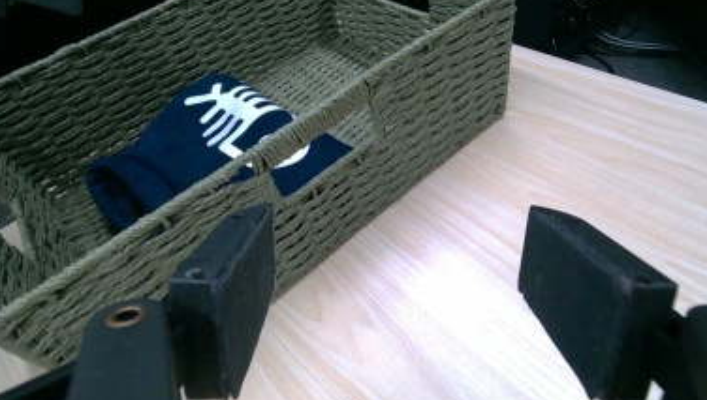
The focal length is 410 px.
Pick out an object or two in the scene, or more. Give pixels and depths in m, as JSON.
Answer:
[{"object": "basket", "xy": [412, 98], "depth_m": 0.288}, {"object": "cloth", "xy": [177, 153], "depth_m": 0.345}]

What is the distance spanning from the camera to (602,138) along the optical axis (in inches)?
13.67

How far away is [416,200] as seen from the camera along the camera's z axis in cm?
33.7

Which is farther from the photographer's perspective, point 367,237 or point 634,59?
point 634,59

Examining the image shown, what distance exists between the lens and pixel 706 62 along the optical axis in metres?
1.217

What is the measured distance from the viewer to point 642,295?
6.4cm

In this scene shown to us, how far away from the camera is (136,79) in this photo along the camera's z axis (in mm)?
400

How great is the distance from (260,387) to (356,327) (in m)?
0.072

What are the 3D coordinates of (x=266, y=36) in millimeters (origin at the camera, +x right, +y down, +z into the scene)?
(-100, -188, 469)

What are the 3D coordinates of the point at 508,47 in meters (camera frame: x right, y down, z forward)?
(0.129, -0.126, 0.336)

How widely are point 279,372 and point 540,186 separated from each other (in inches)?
9.46

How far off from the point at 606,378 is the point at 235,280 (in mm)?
68

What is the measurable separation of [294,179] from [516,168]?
0.605ft

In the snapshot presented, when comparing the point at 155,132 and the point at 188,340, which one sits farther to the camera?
the point at 155,132

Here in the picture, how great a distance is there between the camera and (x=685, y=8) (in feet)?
4.195

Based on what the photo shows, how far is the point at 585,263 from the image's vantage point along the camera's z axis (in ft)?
0.250

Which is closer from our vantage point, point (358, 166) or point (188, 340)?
point (188, 340)

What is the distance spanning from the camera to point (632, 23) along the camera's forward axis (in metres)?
1.565
